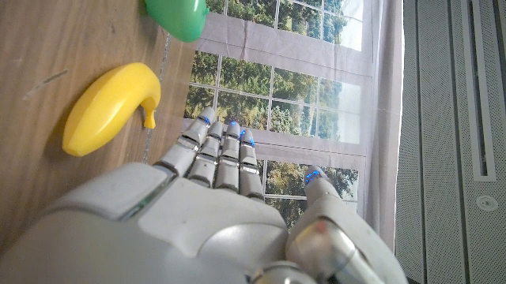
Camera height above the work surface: 11 centimetres
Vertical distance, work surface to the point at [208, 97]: 7 centimetres
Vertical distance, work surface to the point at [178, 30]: 4 centimetres
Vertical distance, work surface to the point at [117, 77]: 2 centimetres
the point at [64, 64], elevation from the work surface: 0 centimetres
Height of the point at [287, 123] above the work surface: 36 centimetres
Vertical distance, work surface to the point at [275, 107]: 31 centimetres
